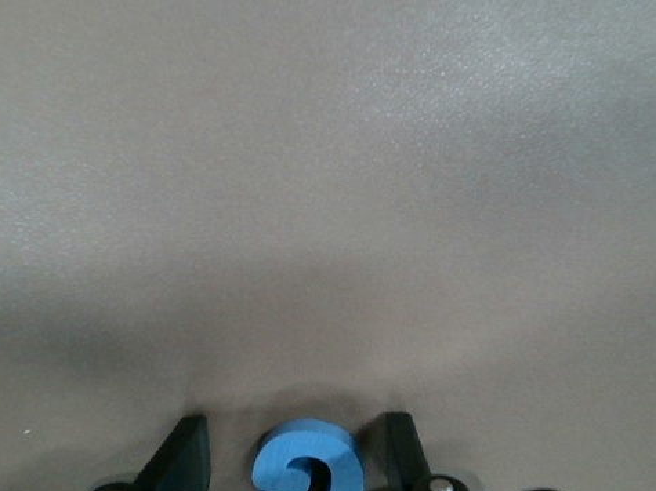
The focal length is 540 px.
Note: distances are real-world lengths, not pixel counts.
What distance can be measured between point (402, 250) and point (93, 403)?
0.099 metres

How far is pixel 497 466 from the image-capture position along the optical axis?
157mm

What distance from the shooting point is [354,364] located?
15.3cm

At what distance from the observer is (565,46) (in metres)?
0.146

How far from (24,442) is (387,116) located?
0.140 m

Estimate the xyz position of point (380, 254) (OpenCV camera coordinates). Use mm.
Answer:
(15, 2, 151)

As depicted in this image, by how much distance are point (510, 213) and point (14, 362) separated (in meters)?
0.147

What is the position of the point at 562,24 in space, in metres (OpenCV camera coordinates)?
(0.064, -0.061, 0.145)

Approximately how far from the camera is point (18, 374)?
6.01 inches

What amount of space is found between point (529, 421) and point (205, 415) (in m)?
0.095

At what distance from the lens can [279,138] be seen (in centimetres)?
14.7

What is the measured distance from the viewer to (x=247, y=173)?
0.148m

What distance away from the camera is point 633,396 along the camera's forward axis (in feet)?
0.509

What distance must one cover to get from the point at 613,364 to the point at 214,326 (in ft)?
0.380

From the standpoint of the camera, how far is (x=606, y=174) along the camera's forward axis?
149mm

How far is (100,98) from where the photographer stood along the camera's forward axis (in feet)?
0.479

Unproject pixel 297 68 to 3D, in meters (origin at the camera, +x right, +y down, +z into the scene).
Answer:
(-0.008, -0.049, 0.146)
